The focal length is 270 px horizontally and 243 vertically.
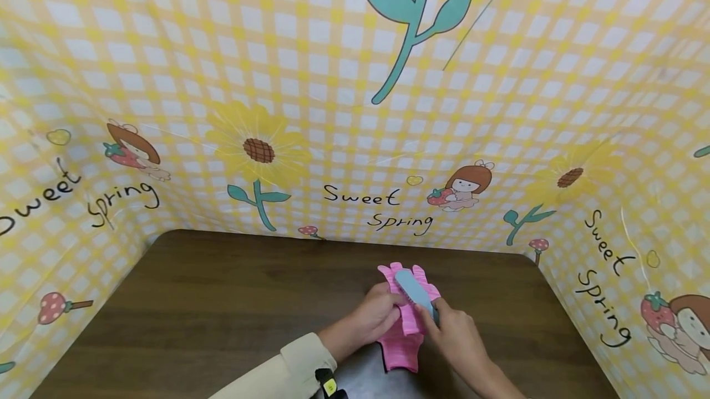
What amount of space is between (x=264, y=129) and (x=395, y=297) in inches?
15.16

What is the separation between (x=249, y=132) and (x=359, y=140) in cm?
18.7

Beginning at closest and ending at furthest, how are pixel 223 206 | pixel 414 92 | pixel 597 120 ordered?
pixel 414 92
pixel 597 120
pixel 223 206

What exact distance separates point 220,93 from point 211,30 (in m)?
0.094

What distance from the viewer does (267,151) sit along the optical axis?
18.88 inches

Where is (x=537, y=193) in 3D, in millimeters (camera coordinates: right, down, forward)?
(376, -15, 595)

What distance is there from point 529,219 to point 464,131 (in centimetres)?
36.5

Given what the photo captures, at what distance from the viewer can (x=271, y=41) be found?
334mm

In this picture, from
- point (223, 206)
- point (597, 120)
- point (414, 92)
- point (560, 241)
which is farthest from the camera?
point (560, 241)

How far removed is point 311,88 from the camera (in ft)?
1.238

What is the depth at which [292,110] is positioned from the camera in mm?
405

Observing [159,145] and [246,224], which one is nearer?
[159,145]

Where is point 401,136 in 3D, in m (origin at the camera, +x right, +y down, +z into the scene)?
(0.058, -0.116, 0.445)

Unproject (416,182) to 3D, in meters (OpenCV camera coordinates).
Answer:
(0.099, -0.037, 0.531)

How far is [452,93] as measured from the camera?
40.0 cm

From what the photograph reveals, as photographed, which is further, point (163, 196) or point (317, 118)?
point (163, 196)

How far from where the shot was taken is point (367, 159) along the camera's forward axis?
0.477 m

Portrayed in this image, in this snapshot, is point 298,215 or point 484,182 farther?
point 298,215

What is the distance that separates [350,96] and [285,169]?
0.669 ft

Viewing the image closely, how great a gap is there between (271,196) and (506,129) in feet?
1.566

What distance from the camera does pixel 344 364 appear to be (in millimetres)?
516

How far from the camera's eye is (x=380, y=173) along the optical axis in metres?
0.507

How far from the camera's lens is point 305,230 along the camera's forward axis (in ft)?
2.201
